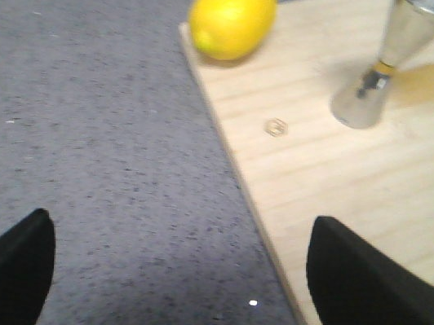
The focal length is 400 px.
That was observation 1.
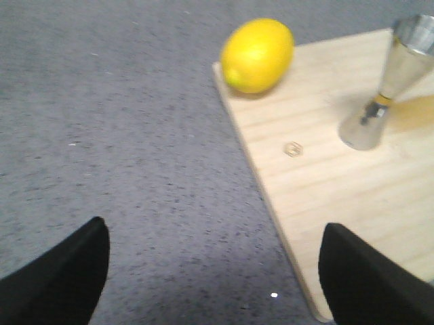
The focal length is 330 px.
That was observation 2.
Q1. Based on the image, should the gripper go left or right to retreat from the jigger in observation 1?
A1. Left

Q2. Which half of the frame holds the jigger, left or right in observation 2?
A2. Right

